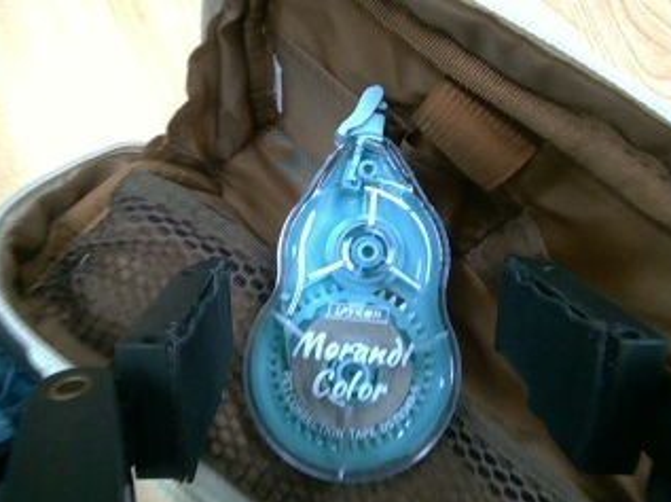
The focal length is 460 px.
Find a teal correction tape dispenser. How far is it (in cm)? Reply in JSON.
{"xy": [352, 354], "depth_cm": 10.5}
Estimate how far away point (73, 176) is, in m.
0.127
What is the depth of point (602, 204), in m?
0.097
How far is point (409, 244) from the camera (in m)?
0.091
